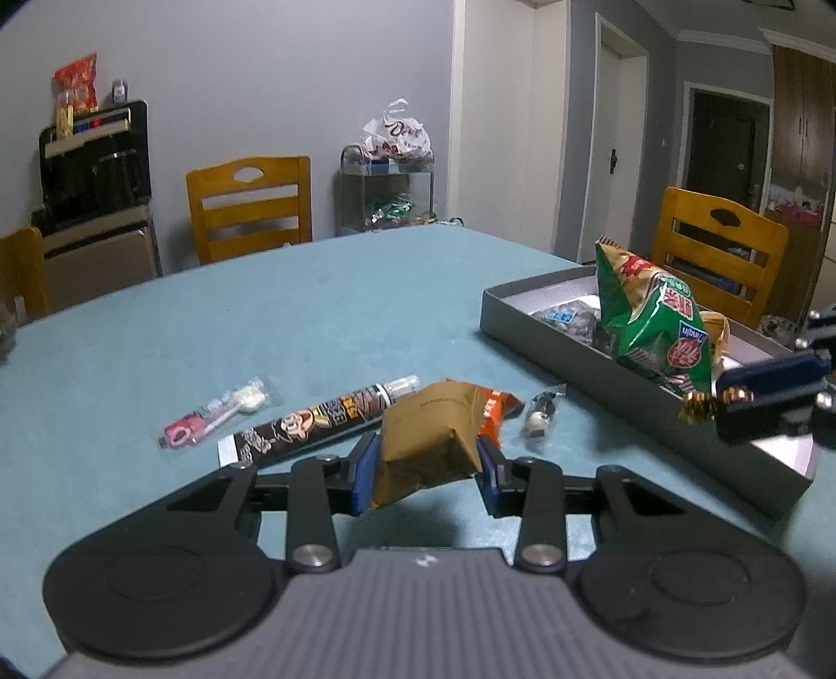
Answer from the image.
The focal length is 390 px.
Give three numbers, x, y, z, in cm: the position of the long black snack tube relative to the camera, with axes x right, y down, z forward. (-8.4, 5.4, 20.2)
